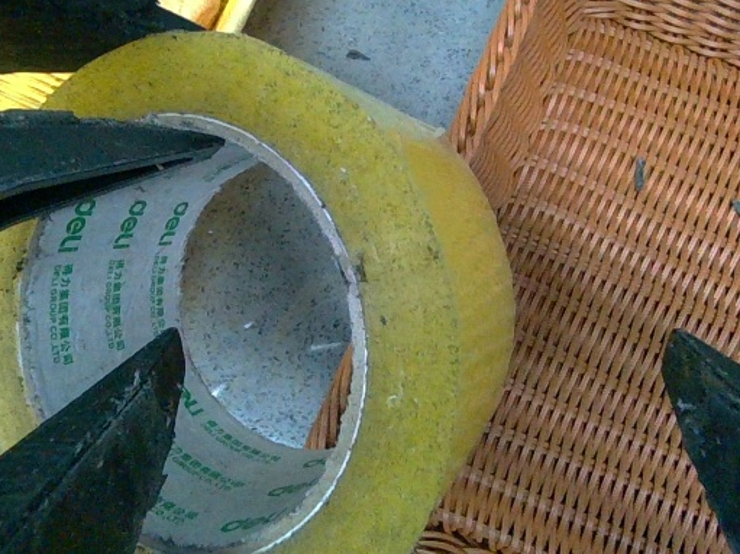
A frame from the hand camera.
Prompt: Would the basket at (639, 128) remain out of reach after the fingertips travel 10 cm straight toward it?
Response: Yes

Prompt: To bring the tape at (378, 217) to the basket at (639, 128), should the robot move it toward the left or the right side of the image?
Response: Right

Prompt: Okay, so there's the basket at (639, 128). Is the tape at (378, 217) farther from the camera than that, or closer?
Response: Closer

